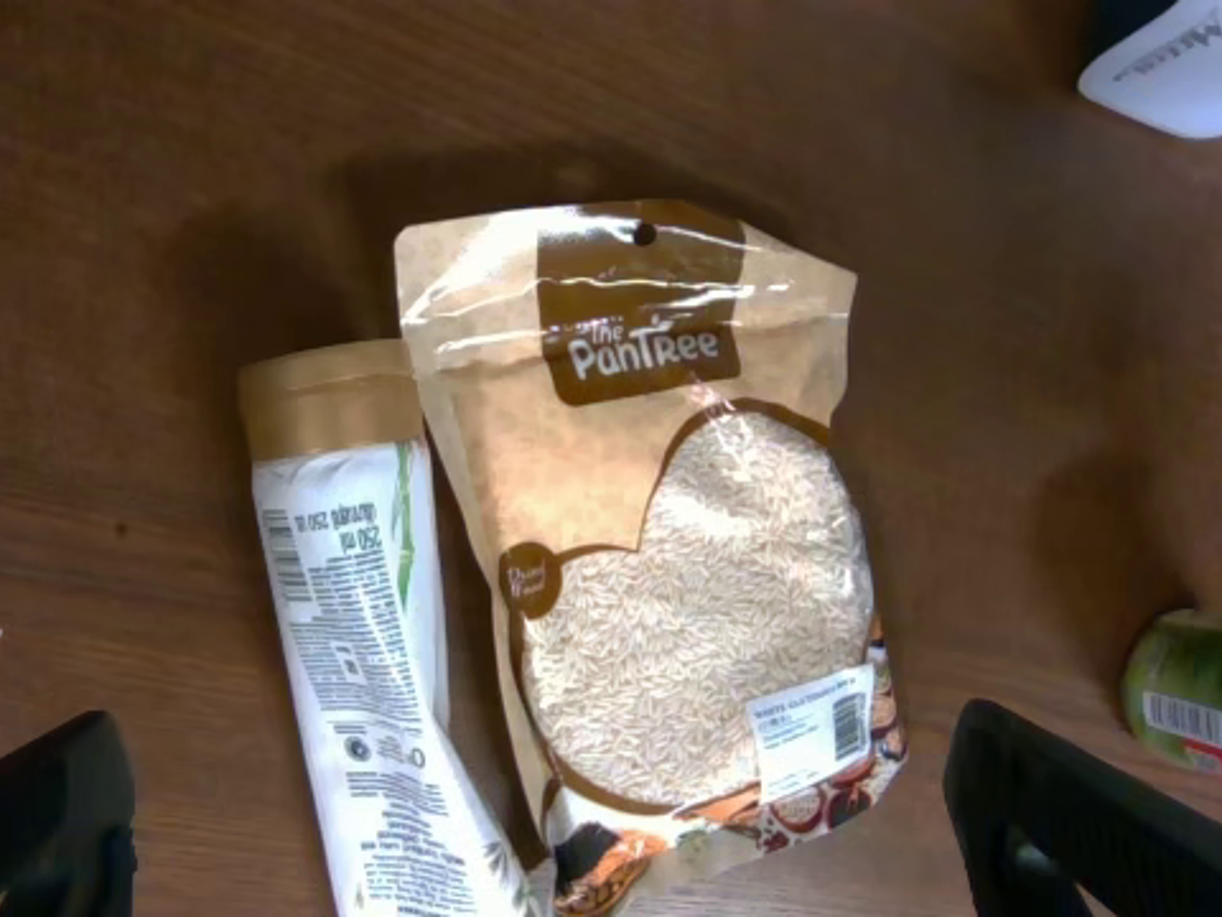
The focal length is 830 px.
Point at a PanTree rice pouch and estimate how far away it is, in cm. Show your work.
Location: (625, 329)
Endpoints: (602, 204), (773, 848)
Span in the image = √((773 - 602)² + (848 - 204)²) = 666 px
Physical span ≈ 22.3 cm
Distance from the camera = focal length × physical span / span in the image = 830 × 22.3 / 666 = 27.8 cm
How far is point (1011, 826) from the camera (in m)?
0.08
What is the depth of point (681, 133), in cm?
29.6
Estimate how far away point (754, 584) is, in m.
0.28
